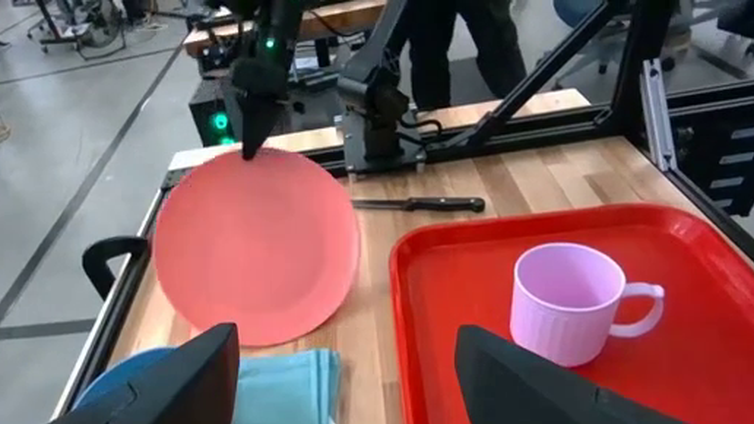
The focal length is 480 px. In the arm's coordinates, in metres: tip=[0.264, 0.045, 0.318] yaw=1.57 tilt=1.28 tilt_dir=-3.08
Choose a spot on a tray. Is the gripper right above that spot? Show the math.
Tray: pixel (703, 410)
Spot straight below the gripper: below the picture
Gap right in the picture ≈ 0.260 m
Gap up in the picture ≈ 0.170 m
Picture right, in the arm's axes = (cos(yaw), sin(yaw)) = (cos(1.57), sin(1.57)) = (0.001, 1.000)
Picture up, in the arm's axes = (-sin(yaw), cos(yaw)) = (-1.000, 0.001)
Move = gap right × picture right + gap up × picture up = 0.260 × (0.001, 1.000) + 0.170 × (-1.000, 0.001) = (-0.170, 0.260) m
Target = tip + move = (0.264, 0.045) + (-0.170, 0.260) = (0.094, 0.305) m
Length of the move = √((-0.170)² + 0.260²) = 0.311 m
Lined up (within 0.02 m)? 0.311 ≥ 0.02, so no
